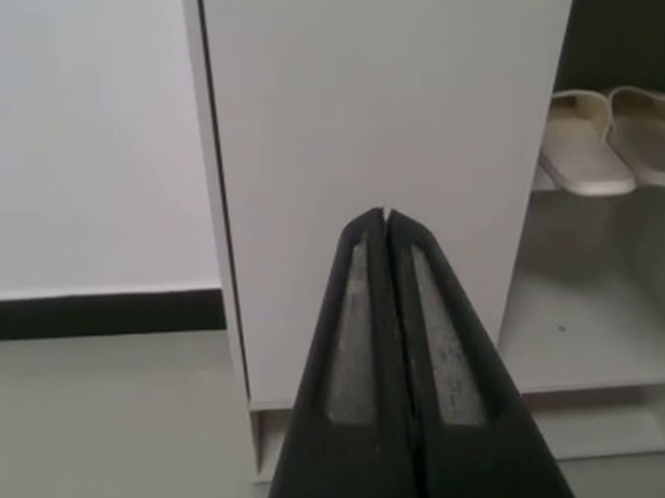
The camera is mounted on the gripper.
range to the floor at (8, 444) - 804mm
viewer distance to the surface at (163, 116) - 757mm
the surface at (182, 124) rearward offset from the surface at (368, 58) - 316mm
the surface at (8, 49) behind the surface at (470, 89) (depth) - 233mm
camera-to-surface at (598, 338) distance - 759mm
